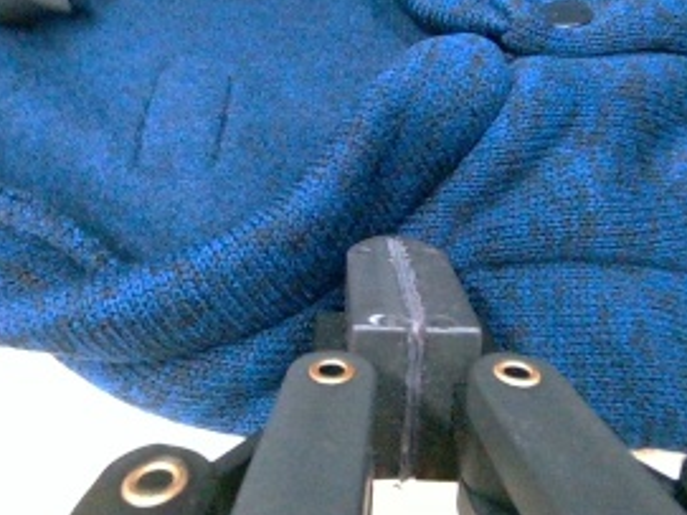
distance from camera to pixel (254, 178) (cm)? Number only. 10.7
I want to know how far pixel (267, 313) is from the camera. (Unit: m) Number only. 0.095
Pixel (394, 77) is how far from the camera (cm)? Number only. 10.7
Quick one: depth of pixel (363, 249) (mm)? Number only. 98
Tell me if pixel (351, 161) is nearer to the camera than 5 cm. no
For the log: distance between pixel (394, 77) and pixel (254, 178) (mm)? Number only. 34
